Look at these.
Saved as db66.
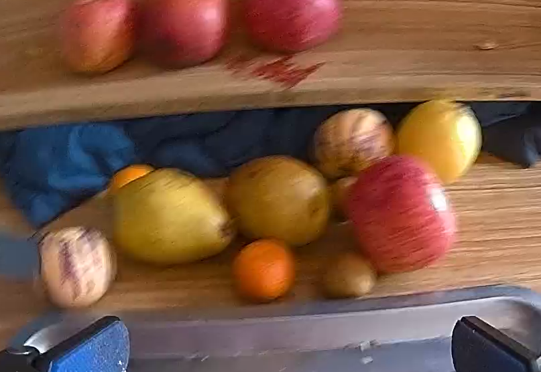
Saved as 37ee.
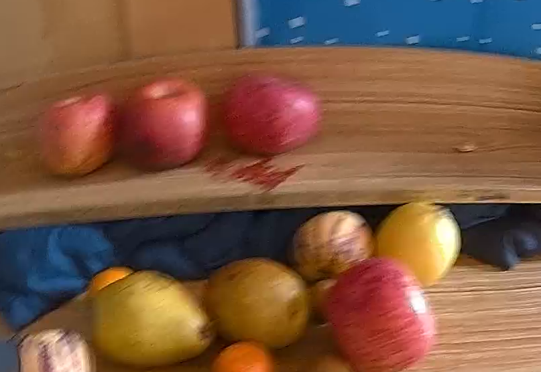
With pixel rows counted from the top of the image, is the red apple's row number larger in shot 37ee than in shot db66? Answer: Yes.
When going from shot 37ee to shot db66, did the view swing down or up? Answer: Down.
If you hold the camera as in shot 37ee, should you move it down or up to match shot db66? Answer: Down.
